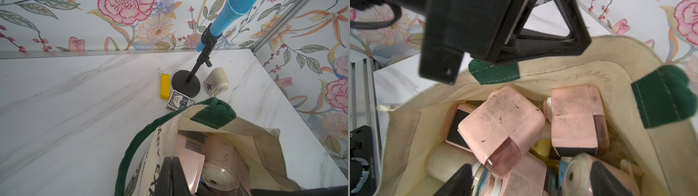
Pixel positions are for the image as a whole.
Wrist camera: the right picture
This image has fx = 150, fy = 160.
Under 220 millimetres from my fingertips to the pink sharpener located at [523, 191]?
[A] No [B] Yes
B

